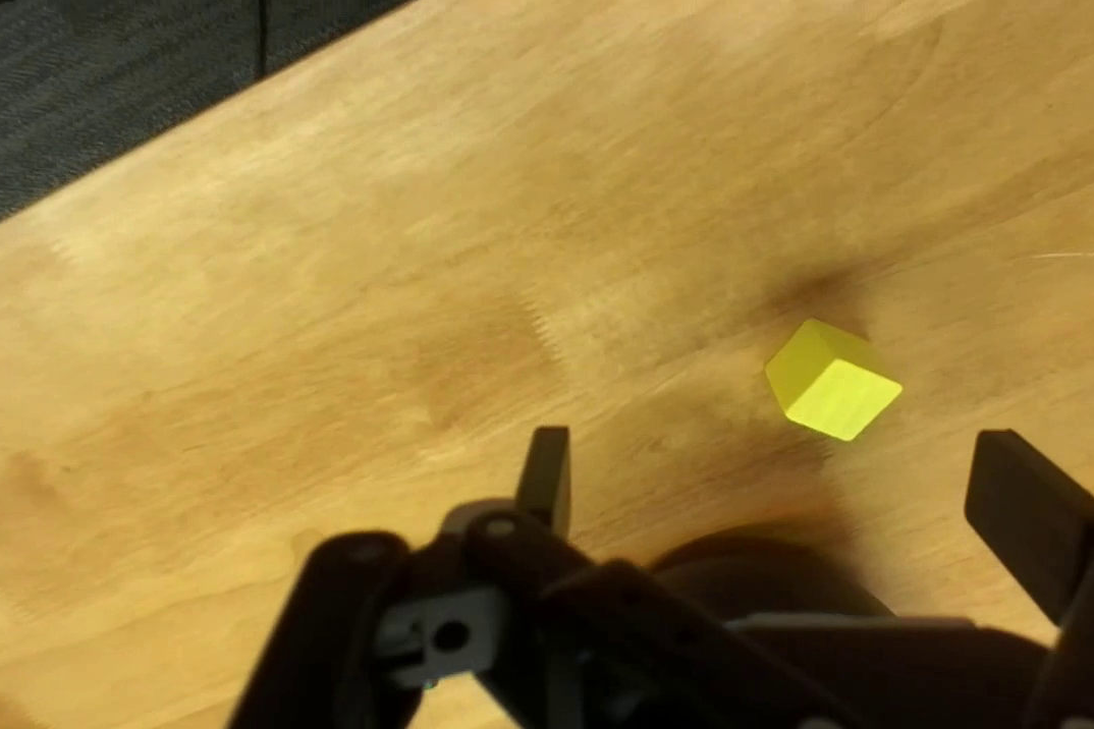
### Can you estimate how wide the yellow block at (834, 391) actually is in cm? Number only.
4.2

